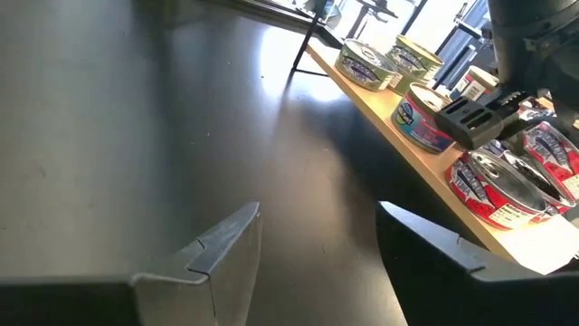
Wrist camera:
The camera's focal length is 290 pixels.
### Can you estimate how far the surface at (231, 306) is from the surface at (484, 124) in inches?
10.7

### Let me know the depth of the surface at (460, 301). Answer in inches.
2.4

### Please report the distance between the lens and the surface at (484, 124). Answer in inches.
10.2

